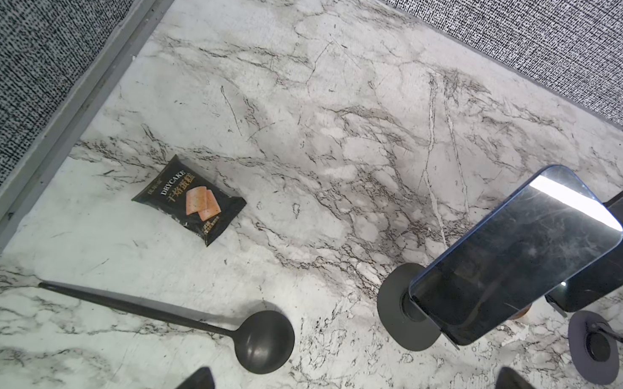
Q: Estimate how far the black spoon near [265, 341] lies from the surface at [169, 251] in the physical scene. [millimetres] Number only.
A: 114
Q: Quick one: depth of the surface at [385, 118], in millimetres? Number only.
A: 359
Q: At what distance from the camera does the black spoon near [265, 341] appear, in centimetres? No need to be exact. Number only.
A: 24
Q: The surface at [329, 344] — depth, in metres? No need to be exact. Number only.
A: 0.26
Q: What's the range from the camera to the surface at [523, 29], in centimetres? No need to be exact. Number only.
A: 42
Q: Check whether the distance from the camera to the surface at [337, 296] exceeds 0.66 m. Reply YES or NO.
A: NO
